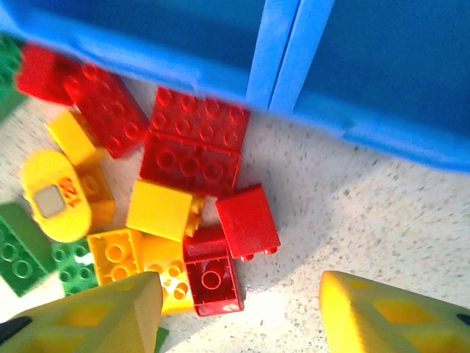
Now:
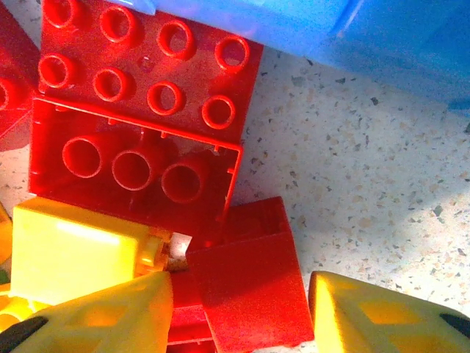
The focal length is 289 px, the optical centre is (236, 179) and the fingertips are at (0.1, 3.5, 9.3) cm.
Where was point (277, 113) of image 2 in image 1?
[259, 141]
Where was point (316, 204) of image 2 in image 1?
[281, 189]
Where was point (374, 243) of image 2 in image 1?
[315, 212]
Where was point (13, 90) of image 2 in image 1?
[138, 129]
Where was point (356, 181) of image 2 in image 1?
[302, 176]
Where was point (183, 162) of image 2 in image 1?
[213, 162]
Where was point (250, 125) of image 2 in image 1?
[246, 148]
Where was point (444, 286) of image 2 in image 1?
[357, 238]
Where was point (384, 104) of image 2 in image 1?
[313, 137]
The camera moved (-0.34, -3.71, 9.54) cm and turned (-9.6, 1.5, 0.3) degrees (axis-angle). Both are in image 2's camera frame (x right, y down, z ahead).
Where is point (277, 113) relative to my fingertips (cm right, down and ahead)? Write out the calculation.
In image 1: (259, 141)
Lens distortion: small
Corrected for the turn = (259, 141) rotated by (9.6, -1.5, -0.3) degrees = (252, 90)
Shift in x = 252 - 277 = -25 px
Pixels from centre = 252 - 236 = 16 px
Depth = (focal length * move right - pixels from centre * move ahead) / shift = (289 * (-0.34) - 16 * 9.54) / (-25) = (-98.26 - 152.64) / (-25) = -250.9 / (-25) = 10.0 cm
Right of the camera = (x - centre x) * depth / focal length = (277 - 236) * 10.0 / 289 = 1.4 cm
Down from the camera = (y - centre y) * depth / focal length = (113 - 179) * 10.0 / 289 = -2.3 cm
Offset = (right, down, depth) - fingertips = (1.4, -2.3, 10.0) - (0.1, 3.5, 9.3) = (1.3, -5.8, 0.7) cm
Would closing now pinch that exact spot? no
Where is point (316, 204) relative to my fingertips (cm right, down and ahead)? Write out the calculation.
In image 1: (281, 189)
Lens distortion: small
Corrected for the turn = (281, 189) rotated by (9.6, -1.5, -0.3) degrees = (274, 140)
Shift in y = 140 - 204 = -64 px
Pixels from centre = 140 - 179 = -39 px
Depth = (focal length * move down - pixels from centre * move ahead) / shift = (289 * (-3.71) - (-39) * 9.54) / (-64) = (-1072.19 - (-372.06)) / (-64) = -700.13 / (-64) = 10.9 cm
Right of the camera = (x - centre x) * depth / focal length = (316 - 236) * 10.9 / 289 = 3.0 cm
Down from the camera = (y - centre y) * depth / focal length = (204 - 179) * 10.9 / 289 = 0.9 cm
Offset = (right, down, depth) - fingertips = (3.0, 0.9, 10.9) - (0.1, 3.5, 9.3) = (2.9, -2.6, 1.6) cm
Would closing now pinch that exact spot? no
